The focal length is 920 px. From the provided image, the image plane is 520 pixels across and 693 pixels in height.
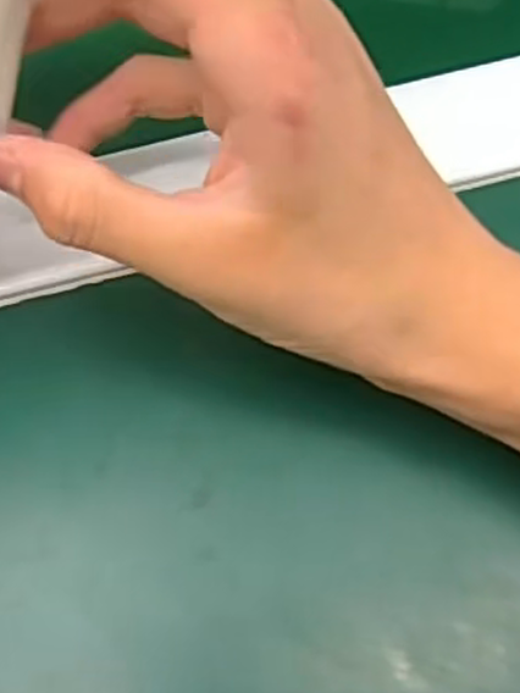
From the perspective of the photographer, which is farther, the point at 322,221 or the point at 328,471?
the point at 328,471

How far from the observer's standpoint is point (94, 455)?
254 millimetres

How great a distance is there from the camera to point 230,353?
25.9 cm

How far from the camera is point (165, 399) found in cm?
25.8

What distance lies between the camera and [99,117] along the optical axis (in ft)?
0.805

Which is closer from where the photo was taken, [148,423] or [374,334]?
[374,334]

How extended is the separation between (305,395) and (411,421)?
28mm

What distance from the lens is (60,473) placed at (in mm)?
252

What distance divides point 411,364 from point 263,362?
49 millimetres

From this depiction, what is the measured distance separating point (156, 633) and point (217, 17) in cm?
15.2

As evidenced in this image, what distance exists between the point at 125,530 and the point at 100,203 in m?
0.092

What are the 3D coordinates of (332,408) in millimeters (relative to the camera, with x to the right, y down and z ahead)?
(18, 16, 252)

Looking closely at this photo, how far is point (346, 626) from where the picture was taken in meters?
0.242

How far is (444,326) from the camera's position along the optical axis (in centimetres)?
21.6

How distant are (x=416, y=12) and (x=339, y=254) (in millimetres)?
171

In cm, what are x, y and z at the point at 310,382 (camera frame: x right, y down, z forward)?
(1.3, 0.9, 25.4)

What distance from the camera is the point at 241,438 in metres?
0.253

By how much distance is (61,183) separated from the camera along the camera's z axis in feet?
0.665

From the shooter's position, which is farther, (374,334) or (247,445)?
(247,445)

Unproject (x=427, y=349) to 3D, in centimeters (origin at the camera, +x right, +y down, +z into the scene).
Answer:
(3.7, 0.0, 21.8)

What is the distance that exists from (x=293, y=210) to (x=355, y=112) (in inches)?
0.96
